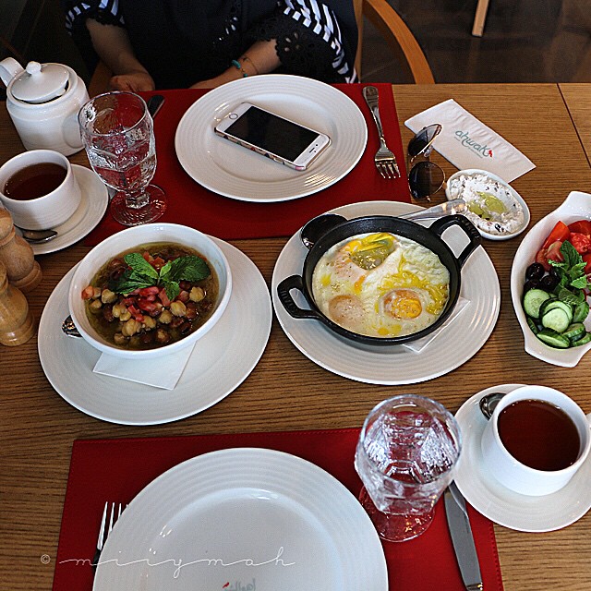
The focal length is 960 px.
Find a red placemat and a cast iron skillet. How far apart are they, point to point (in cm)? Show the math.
Red placemat: at (265, 214), depth ≈ 113.4 cm
Cast iron skillet: at (393, 228), depth ≈ 103.8 cm
Offset in the image plane ≈ 14.3 cm
Depth offset = 113.4 - 103.8 = 9.6 cm
Total distance = sqrt(offset in the image plane^2 + depth offset^2) = sqrt(14.3^2 + 9.6^2) = 17.2 cm
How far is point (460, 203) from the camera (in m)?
1.09
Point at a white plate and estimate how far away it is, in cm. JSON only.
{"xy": [243, 531], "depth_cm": 88.1}
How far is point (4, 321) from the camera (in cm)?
99.8
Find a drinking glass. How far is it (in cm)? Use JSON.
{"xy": [406, 463], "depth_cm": 90.1}
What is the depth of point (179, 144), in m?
1.20
